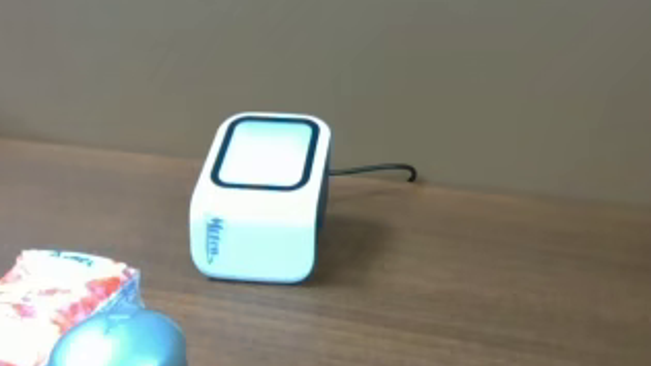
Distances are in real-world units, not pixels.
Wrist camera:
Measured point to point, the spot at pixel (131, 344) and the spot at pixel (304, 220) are 0.306 m apart.
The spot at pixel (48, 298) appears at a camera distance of 0.272 m.
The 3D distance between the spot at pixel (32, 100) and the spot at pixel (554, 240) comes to 0.557 m.
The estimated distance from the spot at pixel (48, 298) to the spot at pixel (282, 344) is 0.178 m.
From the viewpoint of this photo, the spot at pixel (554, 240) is 0.535 m away.
